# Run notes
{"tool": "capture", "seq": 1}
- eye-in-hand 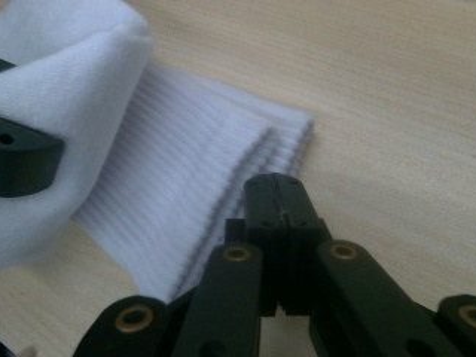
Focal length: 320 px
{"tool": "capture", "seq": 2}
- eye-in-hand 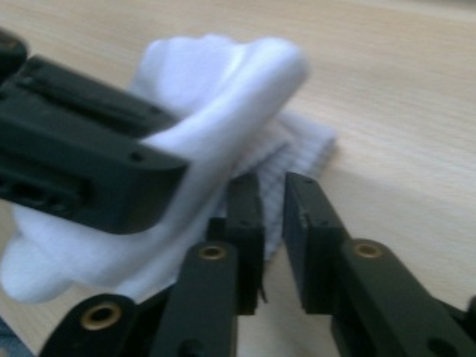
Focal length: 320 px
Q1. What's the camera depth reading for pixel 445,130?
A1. About 0.107 m

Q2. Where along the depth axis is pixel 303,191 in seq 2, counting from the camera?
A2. About 0.088 m

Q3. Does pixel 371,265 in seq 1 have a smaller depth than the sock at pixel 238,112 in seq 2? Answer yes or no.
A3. Yes

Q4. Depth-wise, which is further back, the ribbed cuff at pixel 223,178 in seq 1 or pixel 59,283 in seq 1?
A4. Pixel 59,283 in seq 1

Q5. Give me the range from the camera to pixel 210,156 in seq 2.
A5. About 0.089 m

